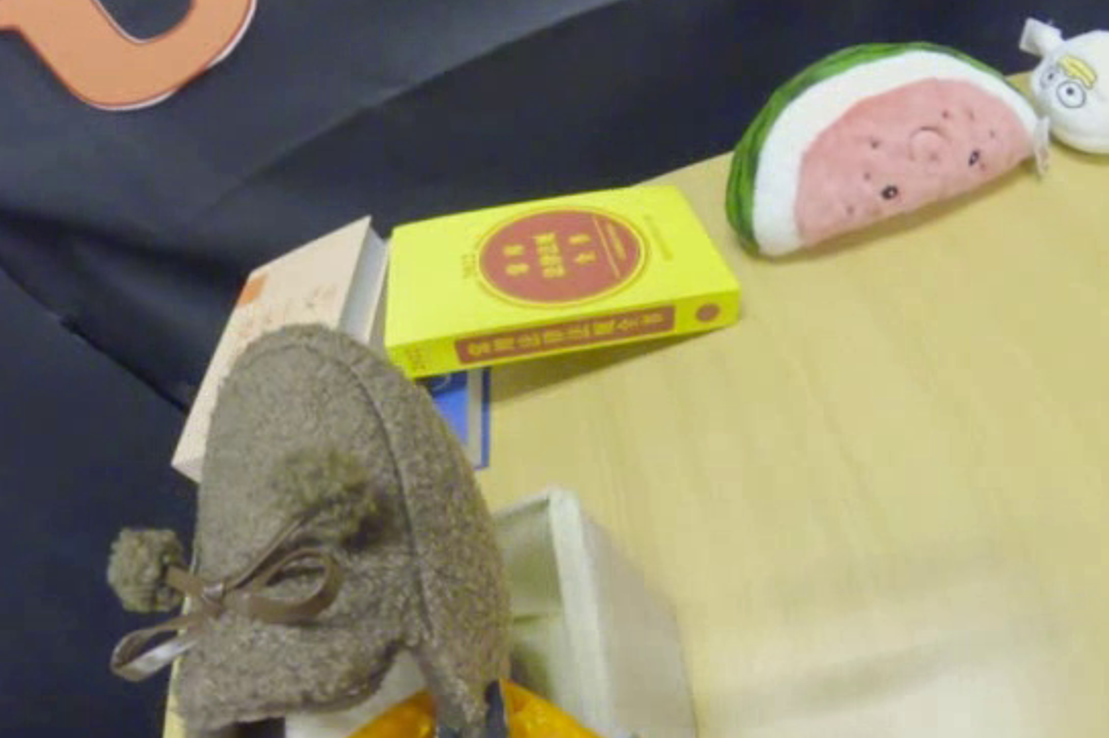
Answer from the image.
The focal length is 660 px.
### From the viewpoint of someone standing in front of the camera but facing away from the lens, on which side, right or left, does the watermelon-slice plush @ (902, 123) sit relative to the yellow book @ (586, 270)?
right

### Scanning the image from right to left, is the watermelon-slice plush @ (902, 123) passed before the yellow book @ (586, 270)?
yes

